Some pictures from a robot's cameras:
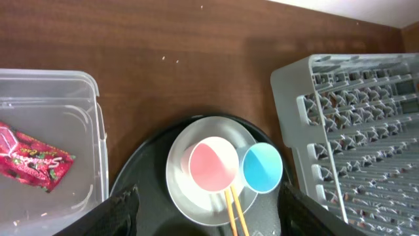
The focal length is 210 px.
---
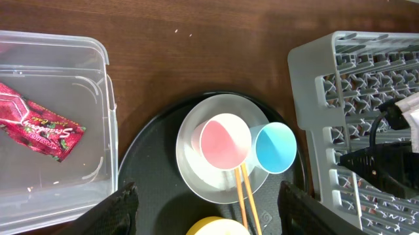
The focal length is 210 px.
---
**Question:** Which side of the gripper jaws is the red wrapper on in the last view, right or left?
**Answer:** Left.

